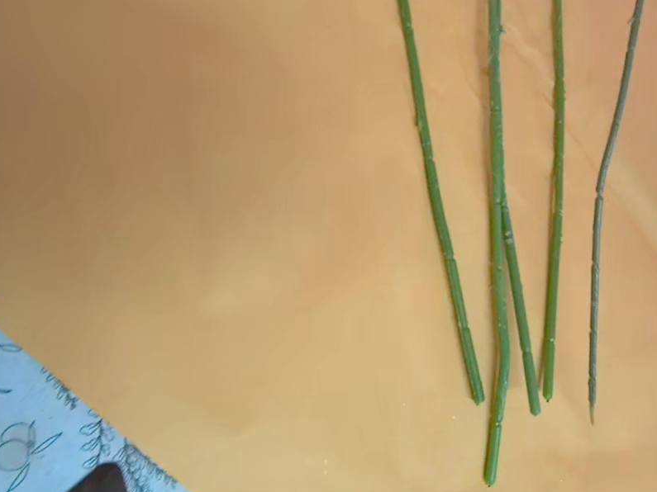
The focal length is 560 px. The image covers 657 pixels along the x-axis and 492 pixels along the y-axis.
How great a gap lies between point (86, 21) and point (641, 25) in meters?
0.398

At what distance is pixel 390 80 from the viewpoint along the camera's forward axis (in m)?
0.278

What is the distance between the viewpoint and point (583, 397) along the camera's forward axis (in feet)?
1.097

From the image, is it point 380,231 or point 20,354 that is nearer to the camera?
point 20,354

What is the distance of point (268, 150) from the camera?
0.246 meters

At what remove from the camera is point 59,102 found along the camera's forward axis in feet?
0.687

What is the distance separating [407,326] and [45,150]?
0.169 m

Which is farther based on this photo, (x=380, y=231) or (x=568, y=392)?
(x=568, y=392)

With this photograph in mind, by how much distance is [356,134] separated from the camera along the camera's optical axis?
26.7cm

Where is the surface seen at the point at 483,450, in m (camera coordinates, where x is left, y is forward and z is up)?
(-0.083, 0.296, -0.099)

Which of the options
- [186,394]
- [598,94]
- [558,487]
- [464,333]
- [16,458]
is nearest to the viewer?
[16,458]

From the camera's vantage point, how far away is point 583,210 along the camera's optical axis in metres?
0.348

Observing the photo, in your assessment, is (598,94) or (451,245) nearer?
(451,245)

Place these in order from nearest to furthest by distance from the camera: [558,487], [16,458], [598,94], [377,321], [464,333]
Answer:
[16,458] < [377,321] < [464,333] < [558,487] < [598,94]

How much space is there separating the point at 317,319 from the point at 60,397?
0.097 meters

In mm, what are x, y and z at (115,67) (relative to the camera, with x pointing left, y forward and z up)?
(79, 218, 65)

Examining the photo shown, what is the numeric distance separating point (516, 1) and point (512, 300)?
177 millimetres

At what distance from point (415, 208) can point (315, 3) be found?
0.107 metres

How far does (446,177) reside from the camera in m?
0.293

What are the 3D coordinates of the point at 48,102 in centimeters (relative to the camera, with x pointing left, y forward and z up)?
(9.7, 20.8, 4.9)

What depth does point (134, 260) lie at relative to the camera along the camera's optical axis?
22.0cm

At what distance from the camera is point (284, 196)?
0.248 m

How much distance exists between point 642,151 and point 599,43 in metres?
0.084
